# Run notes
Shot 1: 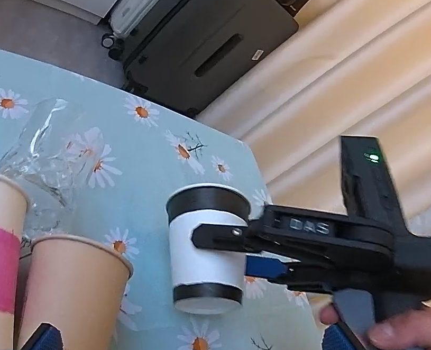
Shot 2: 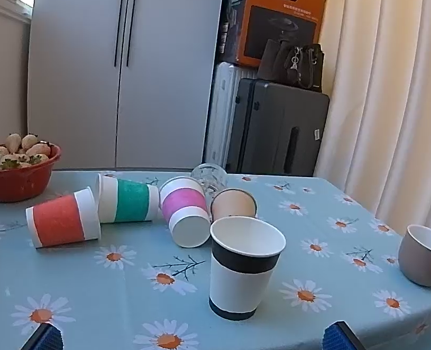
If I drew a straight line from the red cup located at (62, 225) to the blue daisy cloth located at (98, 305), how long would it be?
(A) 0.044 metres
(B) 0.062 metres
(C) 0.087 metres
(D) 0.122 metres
D
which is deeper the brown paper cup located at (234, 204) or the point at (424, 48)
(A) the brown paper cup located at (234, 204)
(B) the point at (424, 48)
B
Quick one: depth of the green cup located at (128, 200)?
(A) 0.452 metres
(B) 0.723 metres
A
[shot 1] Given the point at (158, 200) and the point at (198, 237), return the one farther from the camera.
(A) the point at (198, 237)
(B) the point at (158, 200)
B
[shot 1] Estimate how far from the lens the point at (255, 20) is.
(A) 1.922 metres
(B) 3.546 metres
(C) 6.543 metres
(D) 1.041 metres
D
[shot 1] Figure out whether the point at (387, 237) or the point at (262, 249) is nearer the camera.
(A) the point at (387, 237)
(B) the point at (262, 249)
A
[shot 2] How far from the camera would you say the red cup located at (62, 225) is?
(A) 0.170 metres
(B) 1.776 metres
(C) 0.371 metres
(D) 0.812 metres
C
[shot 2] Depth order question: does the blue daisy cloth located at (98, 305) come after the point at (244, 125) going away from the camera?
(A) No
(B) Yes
A
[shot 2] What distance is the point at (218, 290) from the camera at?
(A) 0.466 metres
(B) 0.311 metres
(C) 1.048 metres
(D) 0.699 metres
B
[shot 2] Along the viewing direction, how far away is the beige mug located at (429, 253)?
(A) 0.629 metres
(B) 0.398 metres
B
